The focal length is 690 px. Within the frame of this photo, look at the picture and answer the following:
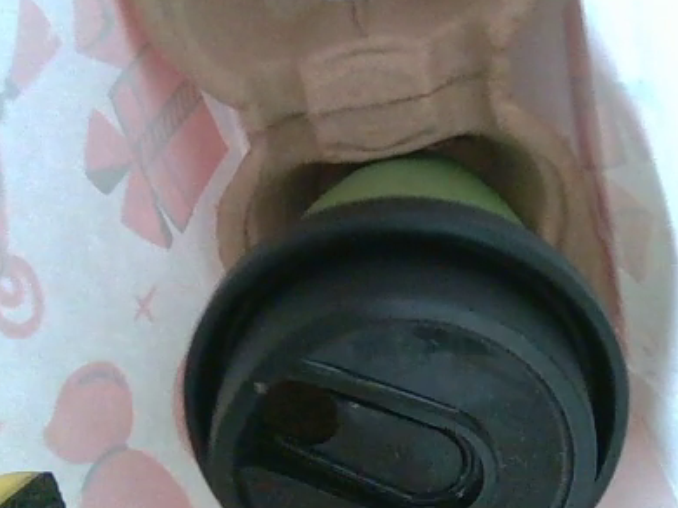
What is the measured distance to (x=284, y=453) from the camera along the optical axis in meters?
0.13

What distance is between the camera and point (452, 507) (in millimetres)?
128

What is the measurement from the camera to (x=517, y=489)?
0.408 ft

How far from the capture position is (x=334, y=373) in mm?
119

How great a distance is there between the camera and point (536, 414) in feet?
0.39

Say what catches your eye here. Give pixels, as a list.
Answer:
- takeout coffee (407,425)
